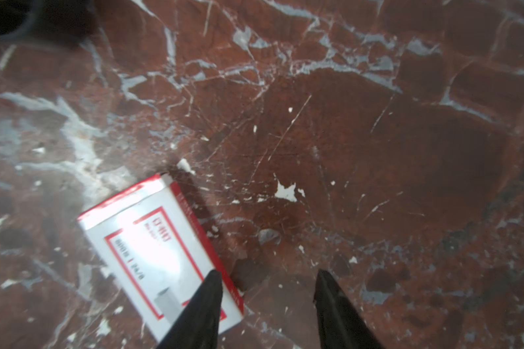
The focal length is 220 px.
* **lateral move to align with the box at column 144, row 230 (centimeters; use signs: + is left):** 5.1
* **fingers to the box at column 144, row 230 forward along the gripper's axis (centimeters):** 0.9
